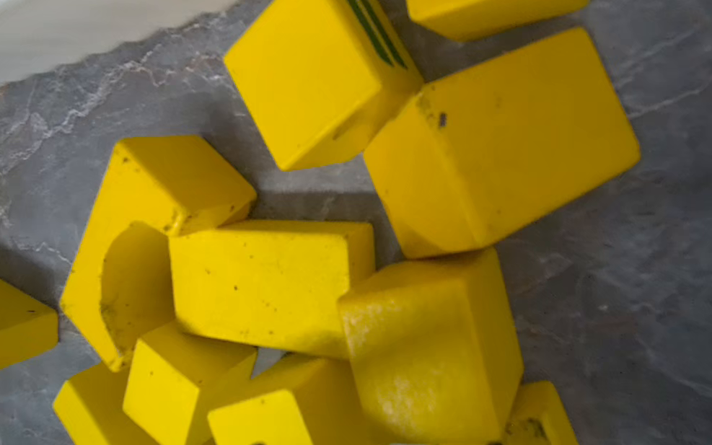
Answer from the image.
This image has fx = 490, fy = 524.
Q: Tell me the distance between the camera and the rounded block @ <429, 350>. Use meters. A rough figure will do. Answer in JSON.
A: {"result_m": 0.09}
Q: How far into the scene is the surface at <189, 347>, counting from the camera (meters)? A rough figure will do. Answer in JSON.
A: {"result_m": 0.14}
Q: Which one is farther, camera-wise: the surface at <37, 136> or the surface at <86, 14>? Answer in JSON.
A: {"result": "surface at <37, 136>"}
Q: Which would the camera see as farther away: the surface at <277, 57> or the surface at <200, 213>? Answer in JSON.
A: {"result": "surface at <200, 213>"}
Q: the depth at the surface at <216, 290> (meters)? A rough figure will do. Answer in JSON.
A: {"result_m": 0.14}
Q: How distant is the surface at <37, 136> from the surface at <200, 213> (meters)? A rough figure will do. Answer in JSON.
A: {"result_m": 0.11}
